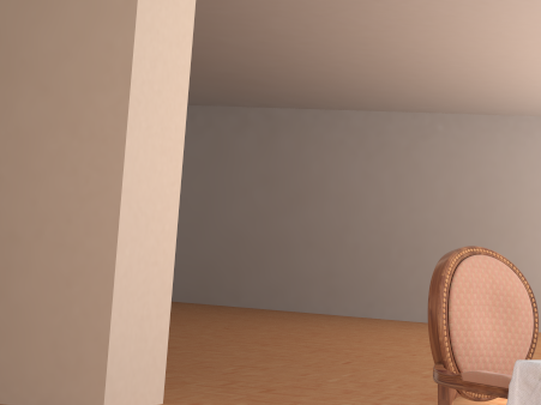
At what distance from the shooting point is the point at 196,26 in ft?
48.2

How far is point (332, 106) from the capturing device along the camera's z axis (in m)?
20.4

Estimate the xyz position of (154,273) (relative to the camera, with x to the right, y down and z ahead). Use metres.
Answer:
(-0.64, 0.40, 6.08)

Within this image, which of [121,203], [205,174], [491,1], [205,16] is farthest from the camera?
[205,174]

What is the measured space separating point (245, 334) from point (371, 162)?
27.3 ft

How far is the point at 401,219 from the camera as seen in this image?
20.2 meters

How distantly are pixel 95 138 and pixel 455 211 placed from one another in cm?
1471

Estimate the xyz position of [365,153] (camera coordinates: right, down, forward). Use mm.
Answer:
(1836, -943, 20600)

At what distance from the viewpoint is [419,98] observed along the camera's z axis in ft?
61.4

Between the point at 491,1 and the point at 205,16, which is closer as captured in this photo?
the point at 491,1

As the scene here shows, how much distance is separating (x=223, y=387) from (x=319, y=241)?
13.6 m

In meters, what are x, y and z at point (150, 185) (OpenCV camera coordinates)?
(-0.65, -0.09, 5.99)

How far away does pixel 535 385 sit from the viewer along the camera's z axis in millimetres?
2102

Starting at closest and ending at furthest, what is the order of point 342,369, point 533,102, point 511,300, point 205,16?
point 511,300, point 342,369, point 205,16, point 533,102

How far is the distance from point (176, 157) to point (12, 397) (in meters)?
1.59

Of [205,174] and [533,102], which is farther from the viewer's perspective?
[205,174]

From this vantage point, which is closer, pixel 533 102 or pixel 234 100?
pixel 533 102

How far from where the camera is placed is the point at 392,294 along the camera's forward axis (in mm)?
20150

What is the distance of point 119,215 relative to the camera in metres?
5.70

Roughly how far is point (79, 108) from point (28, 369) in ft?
4.64

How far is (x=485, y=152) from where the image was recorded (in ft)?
64.7

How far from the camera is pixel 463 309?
270 cm

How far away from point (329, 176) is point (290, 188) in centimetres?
83
